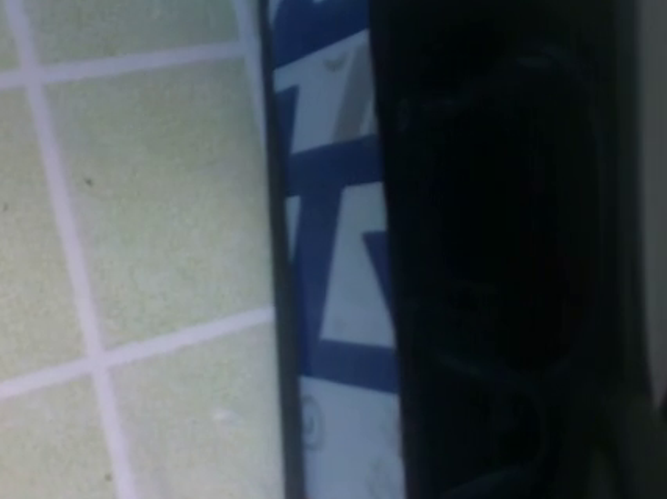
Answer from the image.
depth reading for point (265, 254)	0.17 meters
depth of point (260, 318)	0.17 meters
point-to-point distance point (202, 60)–point (260, 318)	0.05 meters
distance from camera to point (35, 487)	0.15 meters
point (190, 180) z distance from camera	0.17 meters
point (262, 491) observed depth	0.17 meters
